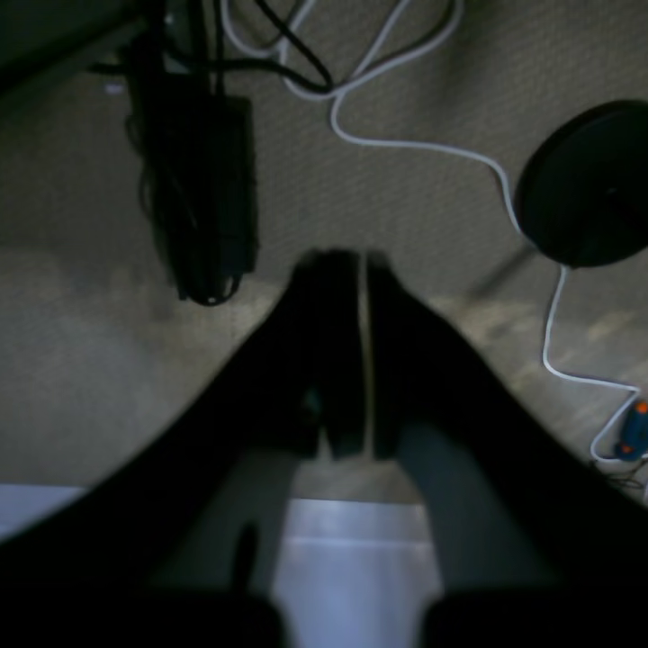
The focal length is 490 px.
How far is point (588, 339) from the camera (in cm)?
80.1
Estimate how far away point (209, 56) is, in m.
0.495
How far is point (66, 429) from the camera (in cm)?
89.8
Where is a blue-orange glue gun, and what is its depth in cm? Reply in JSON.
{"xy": [643, 437], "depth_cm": 94.1}
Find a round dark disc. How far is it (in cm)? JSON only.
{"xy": [624, 151], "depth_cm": 56.9}
